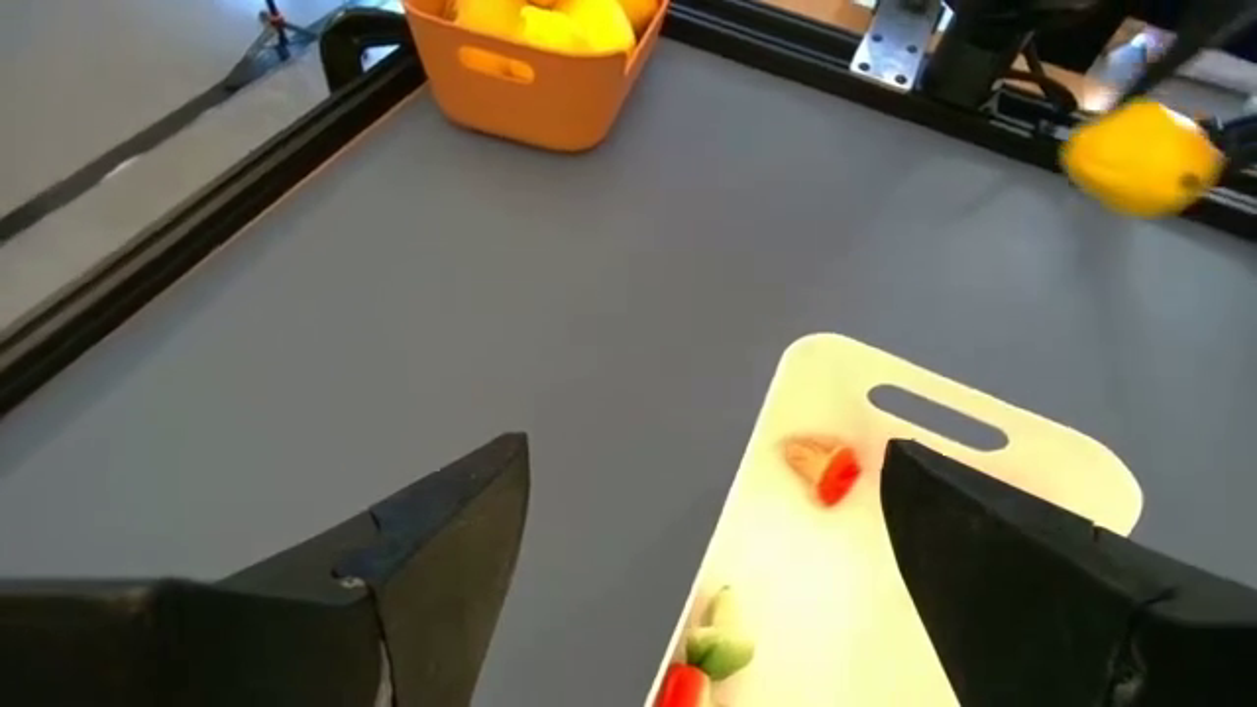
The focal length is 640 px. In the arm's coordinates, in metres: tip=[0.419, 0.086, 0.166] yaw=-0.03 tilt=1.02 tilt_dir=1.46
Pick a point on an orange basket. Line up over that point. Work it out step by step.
Orange basket: pixel (546, 107)
Spot straight below the gripper: (604, 686)
Gap right in the picture: about -0.051 m
Gap up in the picture: about 0.316 m
Picture right, in the arm's axes = (cos(yaw), sin(yaw)) = (cos(-0.03), sin(-0.03)) = (1.000, -0.030)
Picture up, in the arm's axes = (-sin(yaw), cos(yaw)) = (0.030, 1.000)
Move = gap right * picture right + gap up * picture up = -0.051 * (1.000, -0.030) + 0.316 * (0.030, 1.000) = (-0.042, 0.318) m
Goal = tip + move = (0.419, 0.086) + (-0.042, 0.318) = (0.377, 0.404) m
Length of the move = sqrt((-0.042)^2 + 0.318^2) = 0.321 m
Already lined up (within 0.02 m)? 0.321 >= 0.02, so no
